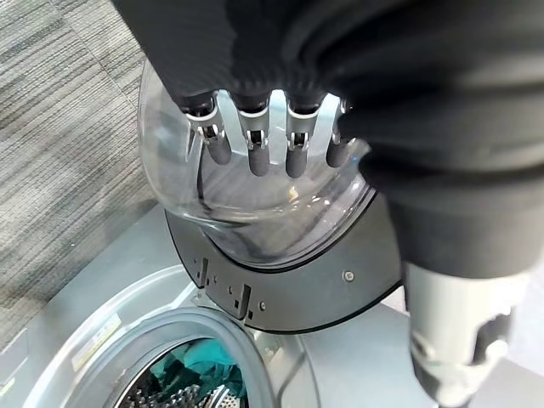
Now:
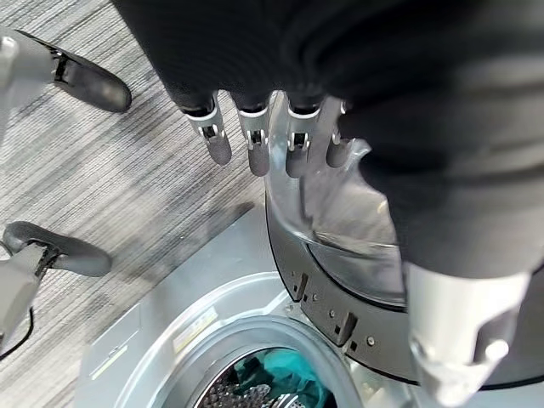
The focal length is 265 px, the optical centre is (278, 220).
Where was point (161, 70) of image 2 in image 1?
on the gripper
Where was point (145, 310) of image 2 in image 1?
[34, 334]
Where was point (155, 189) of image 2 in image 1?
[28, 190]
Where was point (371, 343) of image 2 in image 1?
[264, 308]
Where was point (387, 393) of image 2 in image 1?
[285, 351]
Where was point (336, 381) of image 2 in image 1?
[242, 354]
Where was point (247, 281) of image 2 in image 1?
[152, 279]
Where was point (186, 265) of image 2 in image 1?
[82, 275]
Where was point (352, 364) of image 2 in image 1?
[255, 333]
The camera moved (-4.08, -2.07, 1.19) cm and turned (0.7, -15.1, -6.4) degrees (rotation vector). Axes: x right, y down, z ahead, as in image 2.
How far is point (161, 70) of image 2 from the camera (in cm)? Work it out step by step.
In image 1: it moves with the camera, so can't triangulate
Estimated depth ~ 8.0 cm
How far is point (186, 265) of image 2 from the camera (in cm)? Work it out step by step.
In image 1: (82, 275)
Lens distortion: small
Without the rotation = (82, 275) rotated by (-0.7, 15.1, 6.4) degrees = (170, 255)
Parallax in x = 170 - 186 = -16 px
Pixels from centre = 170 - 278 = -108 px
Depth = (focal length * move right - pixels from centre * move ahead) / parallax = (265 * (-4.08) - (-108) * 1.19) / (-16) = (-1081.2 - (-128.52)) / (-16) = -952.68 / (-16) = 59.5 cm
